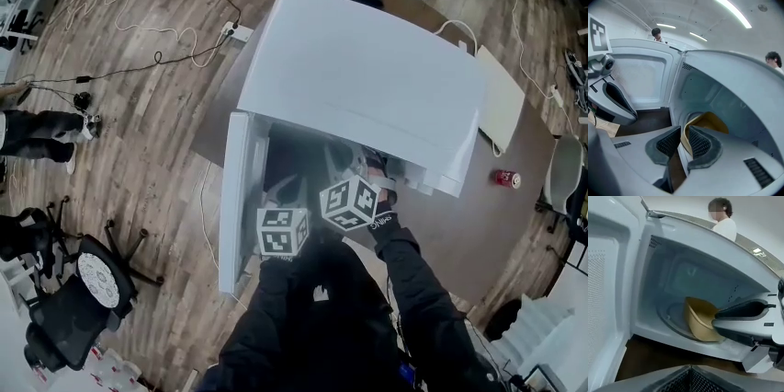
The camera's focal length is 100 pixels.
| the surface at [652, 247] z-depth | 0.160 m |
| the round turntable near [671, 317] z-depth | 0.271 m |
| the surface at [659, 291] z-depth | 0.374 m |
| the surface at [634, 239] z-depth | 0.114 m |
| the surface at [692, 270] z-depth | 0.402 m |
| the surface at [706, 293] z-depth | 0.418 m |
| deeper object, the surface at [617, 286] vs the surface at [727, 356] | the surface at [727, 356] |
